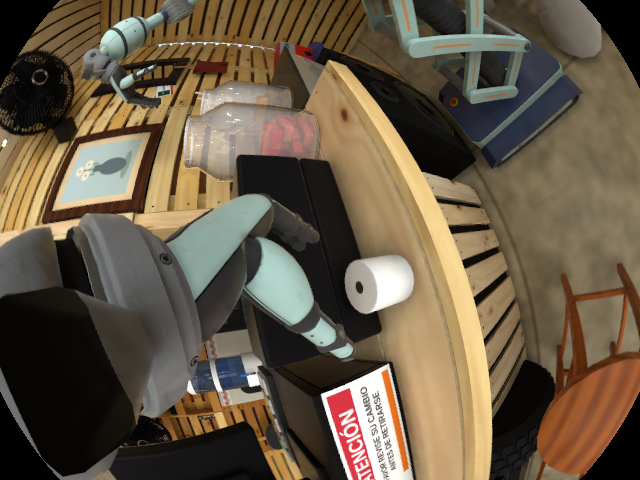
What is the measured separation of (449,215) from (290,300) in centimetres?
71.8

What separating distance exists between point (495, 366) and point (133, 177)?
1.442m

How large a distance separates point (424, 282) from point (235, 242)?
0.666ft

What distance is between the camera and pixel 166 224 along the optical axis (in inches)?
21.52

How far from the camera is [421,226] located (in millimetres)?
211

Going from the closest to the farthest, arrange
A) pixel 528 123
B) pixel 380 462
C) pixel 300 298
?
pixel 300 298 → pixel 380 462 → pixel 528 123

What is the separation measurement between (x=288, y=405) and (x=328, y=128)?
527mm

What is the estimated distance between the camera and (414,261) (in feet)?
0.731

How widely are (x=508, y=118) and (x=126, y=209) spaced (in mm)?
1466

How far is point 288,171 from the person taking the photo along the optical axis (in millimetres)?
314

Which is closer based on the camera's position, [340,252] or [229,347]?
[340,252]

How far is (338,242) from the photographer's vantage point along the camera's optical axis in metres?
0.297

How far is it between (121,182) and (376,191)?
83.0 cm

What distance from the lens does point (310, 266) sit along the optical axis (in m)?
0.264

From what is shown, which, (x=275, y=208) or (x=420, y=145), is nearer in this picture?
(x=275, y=208)

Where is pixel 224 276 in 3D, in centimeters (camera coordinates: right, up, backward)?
(-3.2, -1.2, -6.6)

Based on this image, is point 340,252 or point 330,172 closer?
point 340,252

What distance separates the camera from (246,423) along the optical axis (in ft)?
0.880

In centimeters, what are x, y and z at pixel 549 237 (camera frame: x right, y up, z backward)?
(102.7, 1.1, -55.4)

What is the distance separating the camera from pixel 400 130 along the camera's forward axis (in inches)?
23.84

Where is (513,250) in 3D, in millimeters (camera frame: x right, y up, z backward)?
(939, -51, -734)

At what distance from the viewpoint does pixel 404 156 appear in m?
0.245

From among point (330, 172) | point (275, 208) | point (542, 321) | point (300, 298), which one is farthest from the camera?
point (542, 321)
